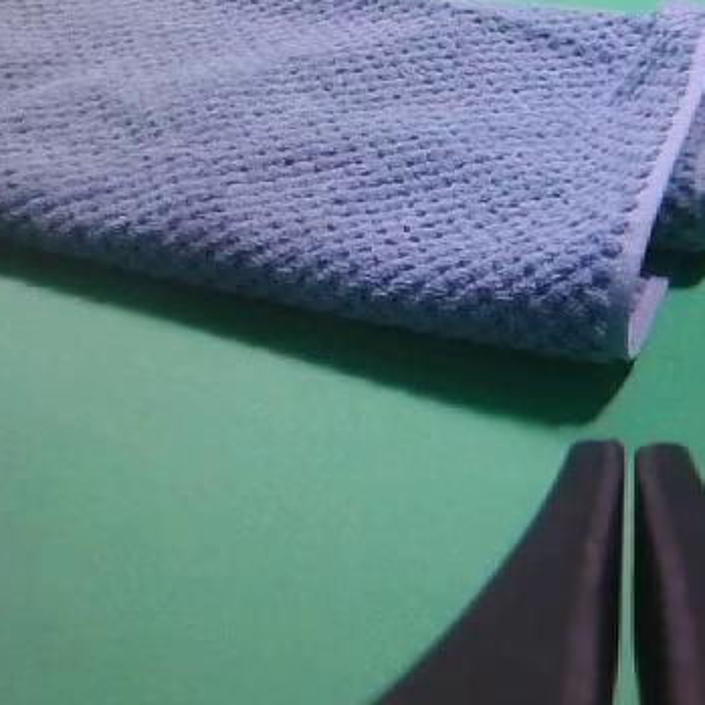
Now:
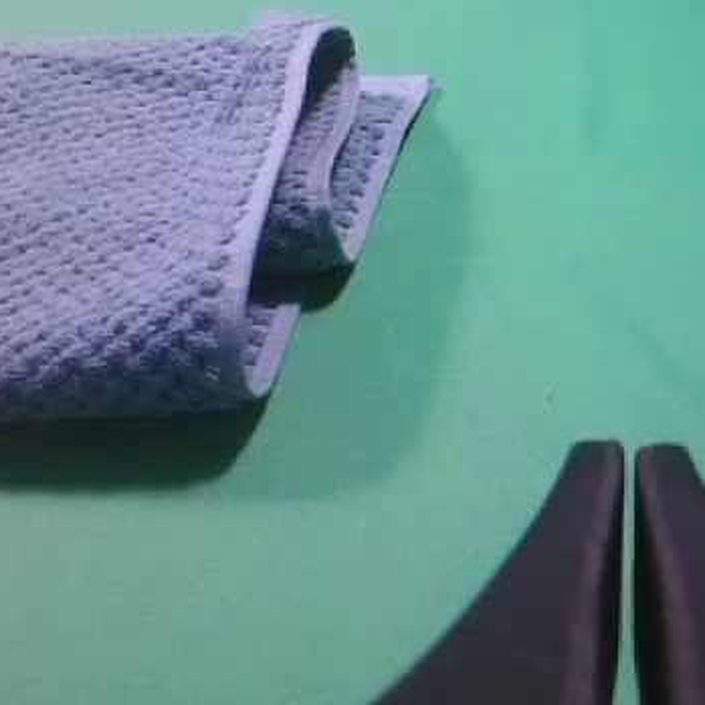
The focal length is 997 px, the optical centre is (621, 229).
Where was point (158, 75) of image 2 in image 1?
[570, 44]
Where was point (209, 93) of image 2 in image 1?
[611, 67]
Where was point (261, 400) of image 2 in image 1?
[630, 363]
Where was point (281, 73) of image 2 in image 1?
[689, 59]
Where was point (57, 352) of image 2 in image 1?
[473, 280]
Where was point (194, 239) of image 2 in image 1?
[597, 201]
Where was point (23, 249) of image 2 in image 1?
[449, 182]
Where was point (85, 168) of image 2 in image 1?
[503, 119]
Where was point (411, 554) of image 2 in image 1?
out of view
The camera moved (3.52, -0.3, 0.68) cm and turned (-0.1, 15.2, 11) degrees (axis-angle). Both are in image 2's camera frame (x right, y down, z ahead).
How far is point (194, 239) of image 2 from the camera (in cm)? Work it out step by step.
Same point in image 1: (597, 201)
Lens distortion: small
Without the rotation = (597, 201) rotated by (0.1, -15.2, -11) degrees = (320, 230)
Shift in x = 320 - 194 = 126 px
Pixels from centre = 320 - 621 = -301 px
Depth = (focal length × move right - pixels from centre × move ahead) / shift = (997 × 3.52 - (-301) × 0.68) / 126 = (3509.44 - (-204.68)) / 126 = 3714.12 / 126 = 29.5 cm
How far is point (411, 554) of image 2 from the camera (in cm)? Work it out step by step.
Same point in image 1: out of view, so can't triangulate
Estimated depth ≈ 26.2 cm
